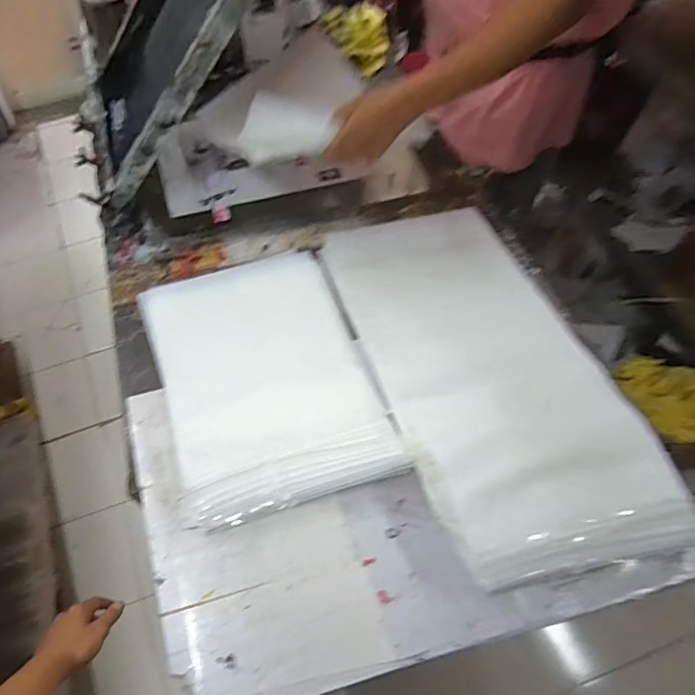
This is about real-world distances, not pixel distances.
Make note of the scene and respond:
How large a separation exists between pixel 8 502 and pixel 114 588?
39.1 centimetres

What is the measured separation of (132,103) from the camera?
100.1 centimetres

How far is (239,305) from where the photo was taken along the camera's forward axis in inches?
33.06

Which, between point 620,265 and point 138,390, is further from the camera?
point 620,265

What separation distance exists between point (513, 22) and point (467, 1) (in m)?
0.252

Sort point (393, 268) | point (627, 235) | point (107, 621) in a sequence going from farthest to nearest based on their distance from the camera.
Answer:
point (627, 235) → point (393, 268) → point (107, 621)

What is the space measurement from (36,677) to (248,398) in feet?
1.433

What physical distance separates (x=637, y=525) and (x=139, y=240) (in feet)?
2.915

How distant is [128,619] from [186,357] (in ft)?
2.634

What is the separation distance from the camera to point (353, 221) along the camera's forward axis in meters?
0.958

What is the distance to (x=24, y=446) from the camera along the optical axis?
136.0 centimetres

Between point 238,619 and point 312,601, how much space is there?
3.67 inches

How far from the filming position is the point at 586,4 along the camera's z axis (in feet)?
2.469

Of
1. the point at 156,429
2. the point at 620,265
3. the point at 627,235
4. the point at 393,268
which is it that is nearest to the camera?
the point at 156,429

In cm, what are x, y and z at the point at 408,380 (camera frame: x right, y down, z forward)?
(8.1, 5.4, 74.5)

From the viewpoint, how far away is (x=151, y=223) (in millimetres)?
931

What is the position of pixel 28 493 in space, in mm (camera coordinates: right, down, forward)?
(-928, 423, 1258)

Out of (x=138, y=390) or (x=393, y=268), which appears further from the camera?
(x=393, y=268)

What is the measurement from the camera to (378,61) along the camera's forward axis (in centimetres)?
124.0

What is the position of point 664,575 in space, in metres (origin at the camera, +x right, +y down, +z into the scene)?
(0.387, 0.290, 0.650)

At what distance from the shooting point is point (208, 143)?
1074mm

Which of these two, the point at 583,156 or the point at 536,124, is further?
the point at 583,156

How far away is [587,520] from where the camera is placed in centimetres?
61.7
